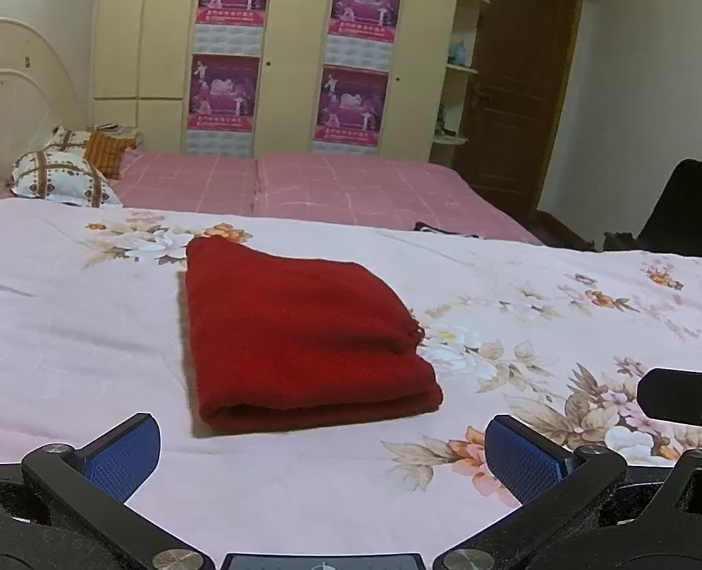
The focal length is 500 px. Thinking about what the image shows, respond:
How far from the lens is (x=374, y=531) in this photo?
319mm

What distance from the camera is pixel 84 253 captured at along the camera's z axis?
0.631 m

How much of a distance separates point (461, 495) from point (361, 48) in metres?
2.877

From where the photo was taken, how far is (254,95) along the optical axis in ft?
9.185

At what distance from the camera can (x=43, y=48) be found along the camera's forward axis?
173.0cm

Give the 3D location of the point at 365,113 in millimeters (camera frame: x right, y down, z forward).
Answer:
(98, -1054, 2974)

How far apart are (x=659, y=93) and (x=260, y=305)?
3.288 metres

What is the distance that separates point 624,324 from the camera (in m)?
0.699

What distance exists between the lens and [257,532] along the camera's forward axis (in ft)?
1.004

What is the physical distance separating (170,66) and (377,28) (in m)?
1.241

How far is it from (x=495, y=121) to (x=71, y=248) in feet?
11.705

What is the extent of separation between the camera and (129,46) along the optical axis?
8.195ft

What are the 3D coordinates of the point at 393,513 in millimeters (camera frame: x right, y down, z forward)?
(32, 165, 336)

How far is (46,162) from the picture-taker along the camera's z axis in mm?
1444

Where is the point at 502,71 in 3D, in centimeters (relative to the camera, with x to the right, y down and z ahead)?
(115.4, -160.8, 343.7)

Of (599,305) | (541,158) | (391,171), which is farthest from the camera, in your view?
(541,158)

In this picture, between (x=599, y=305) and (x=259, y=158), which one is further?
(x=259, y=158)

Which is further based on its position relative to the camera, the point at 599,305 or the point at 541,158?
the point at 541,158

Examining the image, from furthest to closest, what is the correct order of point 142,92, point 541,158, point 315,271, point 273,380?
point 541,158
point 142,92
point 315,271
point 273,380

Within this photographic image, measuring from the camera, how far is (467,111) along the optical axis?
355.2 centimetres

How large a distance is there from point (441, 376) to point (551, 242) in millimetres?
3514

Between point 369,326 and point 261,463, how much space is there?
170mm

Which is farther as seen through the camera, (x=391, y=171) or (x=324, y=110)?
(x=324, y=110)
